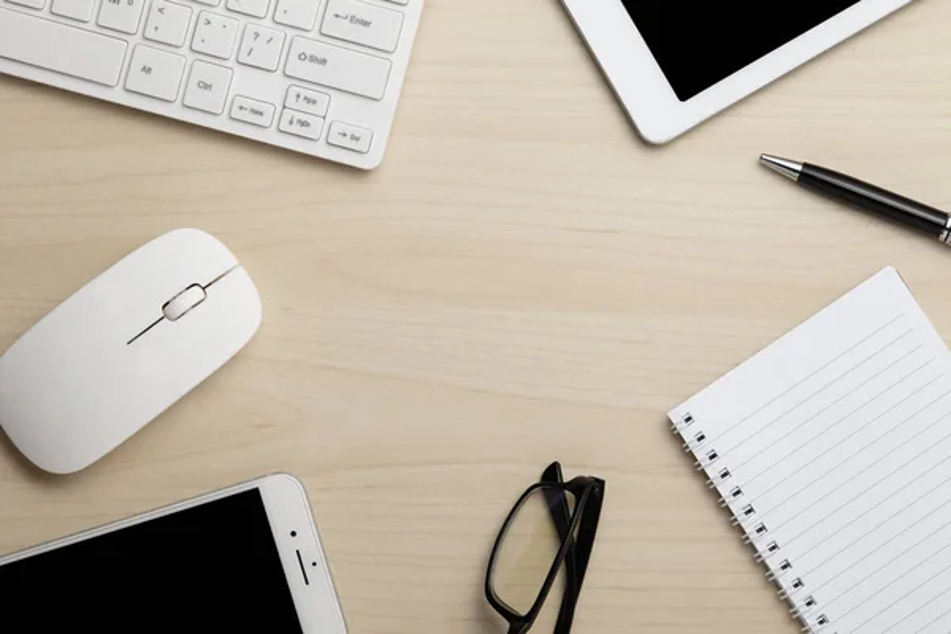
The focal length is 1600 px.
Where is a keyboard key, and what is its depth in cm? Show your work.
Pixel: (338, 67)
Opposite edges: (287, 56), (387, 80)
Span in pixels = √((387 - 287)² + (80 - 56)²) = 103 px
True span ≈ 3.8 cm
Distance = focal length × true span / span in pixels = 1600 × 3.8 / 103 = 59.0 cm
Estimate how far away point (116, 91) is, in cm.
59.5
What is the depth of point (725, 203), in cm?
60.6
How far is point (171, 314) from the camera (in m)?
0.58
